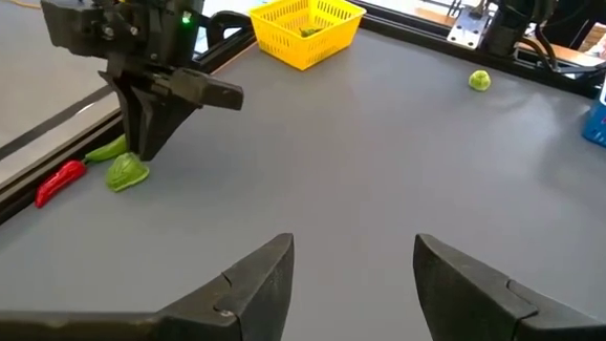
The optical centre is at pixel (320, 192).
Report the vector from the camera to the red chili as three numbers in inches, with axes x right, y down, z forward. (-9.3, -0.8, 12.6)
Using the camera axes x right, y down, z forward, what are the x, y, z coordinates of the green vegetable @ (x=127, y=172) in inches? (-7.3, -0.7, 12.8)
